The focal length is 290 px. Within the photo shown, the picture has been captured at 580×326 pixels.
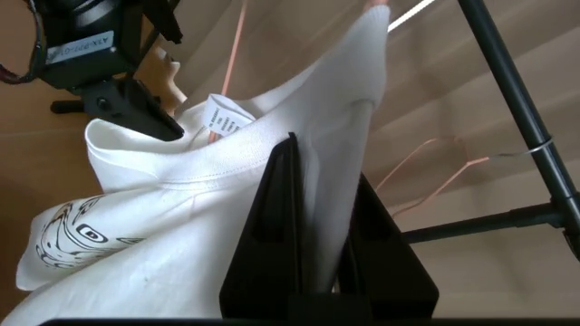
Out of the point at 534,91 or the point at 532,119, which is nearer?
the point at 532,119

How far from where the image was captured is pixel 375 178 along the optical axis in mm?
759

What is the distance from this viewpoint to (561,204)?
32.0 cm

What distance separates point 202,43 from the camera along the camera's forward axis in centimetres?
115.2

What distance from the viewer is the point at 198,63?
3.968 feet

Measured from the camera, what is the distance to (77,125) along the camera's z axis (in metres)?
1.05

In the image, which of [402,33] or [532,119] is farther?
[402,33]

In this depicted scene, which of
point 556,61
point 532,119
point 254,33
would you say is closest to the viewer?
point 532,119

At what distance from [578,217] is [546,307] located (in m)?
0.39

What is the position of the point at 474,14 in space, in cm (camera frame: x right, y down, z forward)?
(22.7, -18.1, 35.2)

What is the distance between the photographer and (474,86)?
0.55 metres

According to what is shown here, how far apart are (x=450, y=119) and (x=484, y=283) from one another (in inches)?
14.51

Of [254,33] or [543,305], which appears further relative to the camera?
[254,33]

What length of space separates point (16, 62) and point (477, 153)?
1.42m

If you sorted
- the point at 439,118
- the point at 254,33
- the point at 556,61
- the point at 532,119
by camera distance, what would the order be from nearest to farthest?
the point at 532,119 < the point at 556,61 < the point at 439,118 < the point at 254,33

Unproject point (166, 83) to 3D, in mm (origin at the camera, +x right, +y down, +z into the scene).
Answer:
(-549, -357, 1319)

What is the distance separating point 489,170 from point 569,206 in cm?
27.0

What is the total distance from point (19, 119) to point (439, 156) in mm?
1255

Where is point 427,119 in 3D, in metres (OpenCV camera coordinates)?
(0.301, -0.094, 0.630)

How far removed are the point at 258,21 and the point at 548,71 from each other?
729mm

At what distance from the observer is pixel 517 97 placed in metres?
0.33

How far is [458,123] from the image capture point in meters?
0.59

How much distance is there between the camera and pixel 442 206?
2.144ft
